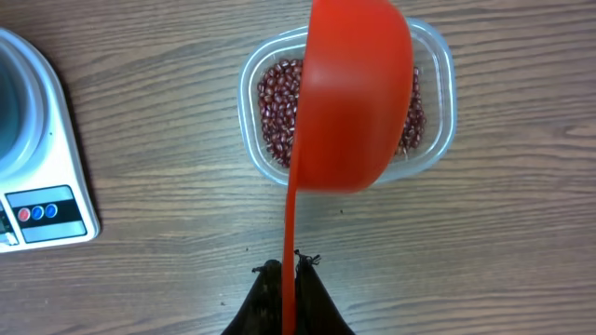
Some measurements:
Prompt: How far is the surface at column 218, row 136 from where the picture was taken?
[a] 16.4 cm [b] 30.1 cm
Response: [b] 30.1 cm

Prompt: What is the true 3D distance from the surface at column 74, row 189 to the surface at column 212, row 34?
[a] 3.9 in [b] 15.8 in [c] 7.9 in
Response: [c] 7.9 in

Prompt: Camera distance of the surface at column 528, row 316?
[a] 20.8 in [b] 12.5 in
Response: [b] 12.5 in

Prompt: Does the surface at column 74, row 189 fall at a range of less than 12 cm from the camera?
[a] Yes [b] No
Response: [b] No

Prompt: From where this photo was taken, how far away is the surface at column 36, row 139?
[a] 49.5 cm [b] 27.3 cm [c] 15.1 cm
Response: [b] 27.3 cm

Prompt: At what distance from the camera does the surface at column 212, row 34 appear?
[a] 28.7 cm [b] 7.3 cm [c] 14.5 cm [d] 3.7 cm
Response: [a] 28.7 cm

